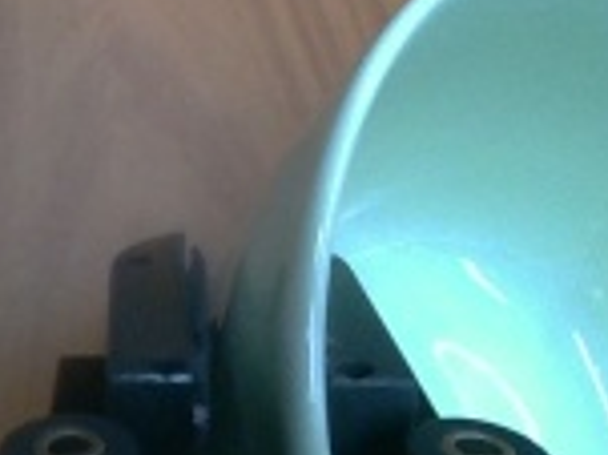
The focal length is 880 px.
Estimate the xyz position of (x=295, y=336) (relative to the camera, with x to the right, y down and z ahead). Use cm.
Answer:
(-0.1, 1.0, 7.9)

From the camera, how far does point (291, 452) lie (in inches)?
2.96

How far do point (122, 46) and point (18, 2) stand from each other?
0.02 metres

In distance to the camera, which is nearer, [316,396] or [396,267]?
[316,396]

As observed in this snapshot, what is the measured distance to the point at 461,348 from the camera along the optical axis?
179mm

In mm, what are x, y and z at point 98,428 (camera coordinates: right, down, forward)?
(-18, 17, 73)

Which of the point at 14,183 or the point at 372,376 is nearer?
the point at 372,376

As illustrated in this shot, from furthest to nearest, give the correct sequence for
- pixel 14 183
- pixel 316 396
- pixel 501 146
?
pixel 501 146 → pixel 14 183 → pixel 316 396

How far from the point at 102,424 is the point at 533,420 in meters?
0.13

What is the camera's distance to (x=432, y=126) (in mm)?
154

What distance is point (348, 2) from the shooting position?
204mm

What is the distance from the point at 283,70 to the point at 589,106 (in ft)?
0.19

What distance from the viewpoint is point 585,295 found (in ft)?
0.59

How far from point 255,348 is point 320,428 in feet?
0.04

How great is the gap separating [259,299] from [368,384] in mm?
14

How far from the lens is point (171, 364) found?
0.08 meters

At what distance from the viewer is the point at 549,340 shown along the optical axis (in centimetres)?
18.0

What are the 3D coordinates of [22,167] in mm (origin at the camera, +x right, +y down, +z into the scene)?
(-46, -10, 138)

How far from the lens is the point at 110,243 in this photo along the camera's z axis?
143 mm

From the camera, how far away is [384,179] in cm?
16.4

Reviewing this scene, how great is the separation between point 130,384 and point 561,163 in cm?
11.3

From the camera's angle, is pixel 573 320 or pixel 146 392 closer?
pixel 146 392

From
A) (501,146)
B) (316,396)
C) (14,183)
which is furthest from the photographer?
(501,146)
